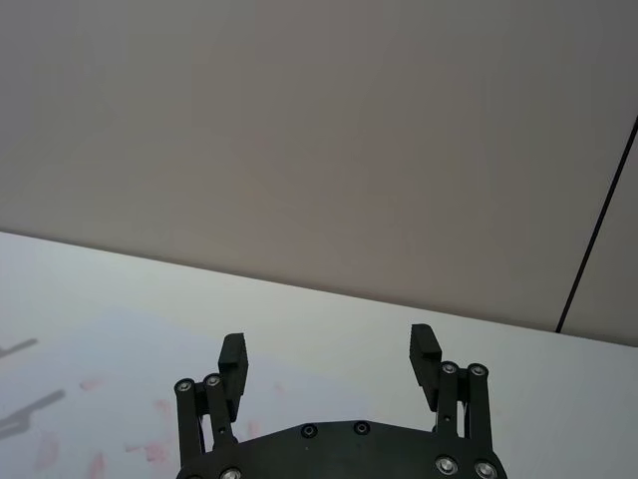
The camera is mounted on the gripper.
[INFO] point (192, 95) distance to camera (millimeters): 433
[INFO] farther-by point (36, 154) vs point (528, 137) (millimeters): 147
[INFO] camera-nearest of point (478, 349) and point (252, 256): point (478, 349)
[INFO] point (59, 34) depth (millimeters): 428
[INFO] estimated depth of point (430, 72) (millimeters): 363
